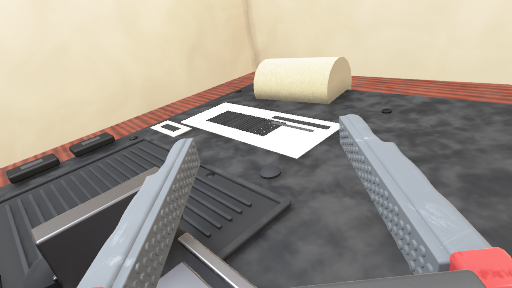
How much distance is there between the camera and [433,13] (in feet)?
4.968

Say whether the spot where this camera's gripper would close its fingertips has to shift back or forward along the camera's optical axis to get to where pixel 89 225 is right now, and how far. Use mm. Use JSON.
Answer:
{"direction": "forward", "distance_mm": 88}

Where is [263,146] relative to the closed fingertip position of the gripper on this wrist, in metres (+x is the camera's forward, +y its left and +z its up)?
(0.386, -0.008, -0.007)

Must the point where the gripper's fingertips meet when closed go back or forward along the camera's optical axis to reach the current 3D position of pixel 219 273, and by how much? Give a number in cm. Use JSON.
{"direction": "forward", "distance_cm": 10.1}

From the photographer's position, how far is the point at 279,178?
1.495 ft

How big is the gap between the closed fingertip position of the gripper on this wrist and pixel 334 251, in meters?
0.201

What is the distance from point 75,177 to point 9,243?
0.560 ft

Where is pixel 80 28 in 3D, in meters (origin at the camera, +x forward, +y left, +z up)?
(1.648, 0.977, 0.643)

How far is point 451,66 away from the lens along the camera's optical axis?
1555 millimetres

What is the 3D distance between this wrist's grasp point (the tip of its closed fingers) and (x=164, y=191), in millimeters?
68

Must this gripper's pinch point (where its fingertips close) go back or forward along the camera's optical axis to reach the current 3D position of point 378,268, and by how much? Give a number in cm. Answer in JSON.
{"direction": "forward", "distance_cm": 11.8}

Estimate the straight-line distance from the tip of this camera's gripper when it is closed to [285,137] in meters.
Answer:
0.408

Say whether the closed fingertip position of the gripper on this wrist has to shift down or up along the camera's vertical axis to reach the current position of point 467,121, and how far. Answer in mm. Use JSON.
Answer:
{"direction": "up", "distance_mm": 37}

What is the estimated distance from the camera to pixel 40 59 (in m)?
1.554

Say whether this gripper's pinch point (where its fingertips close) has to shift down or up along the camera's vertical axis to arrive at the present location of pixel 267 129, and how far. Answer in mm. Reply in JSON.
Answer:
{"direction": "up", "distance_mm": 28}

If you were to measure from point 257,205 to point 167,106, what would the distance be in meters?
0.738

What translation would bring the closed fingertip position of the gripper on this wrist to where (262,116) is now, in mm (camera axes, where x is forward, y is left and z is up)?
(527, -9, 63)

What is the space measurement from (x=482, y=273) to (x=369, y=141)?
0.230ft

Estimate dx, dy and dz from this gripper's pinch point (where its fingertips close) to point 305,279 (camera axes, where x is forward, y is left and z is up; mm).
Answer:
(121, -42, -134)

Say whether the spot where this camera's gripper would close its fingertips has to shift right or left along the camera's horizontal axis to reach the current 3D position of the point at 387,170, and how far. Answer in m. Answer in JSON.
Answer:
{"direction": "right", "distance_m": 0.042}
